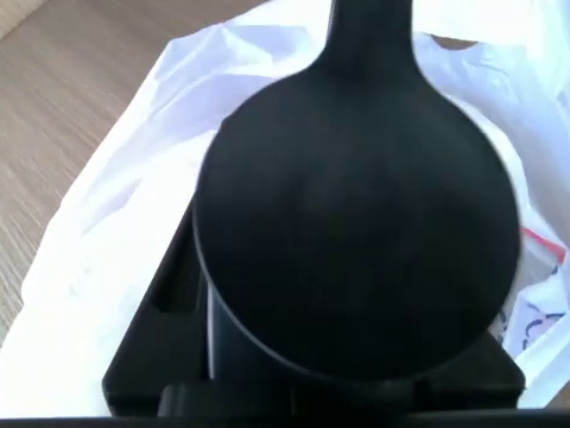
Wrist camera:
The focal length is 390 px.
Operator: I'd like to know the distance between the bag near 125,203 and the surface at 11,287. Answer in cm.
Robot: 13.5
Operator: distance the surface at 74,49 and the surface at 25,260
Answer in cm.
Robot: 21.4
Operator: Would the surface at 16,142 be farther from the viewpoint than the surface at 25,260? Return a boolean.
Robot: True
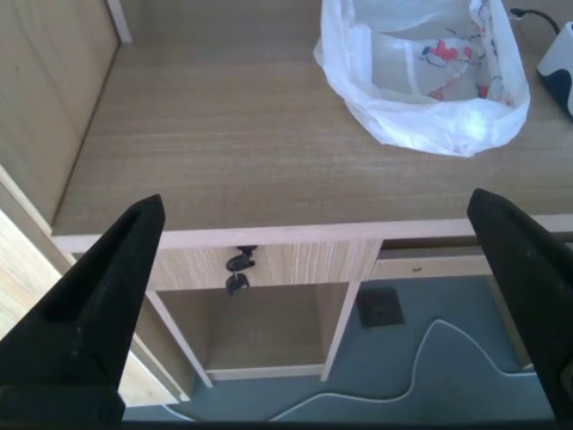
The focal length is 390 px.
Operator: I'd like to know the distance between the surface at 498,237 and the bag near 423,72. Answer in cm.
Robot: 44.7
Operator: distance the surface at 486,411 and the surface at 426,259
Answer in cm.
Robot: 72.1
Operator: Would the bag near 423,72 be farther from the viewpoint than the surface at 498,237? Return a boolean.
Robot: True
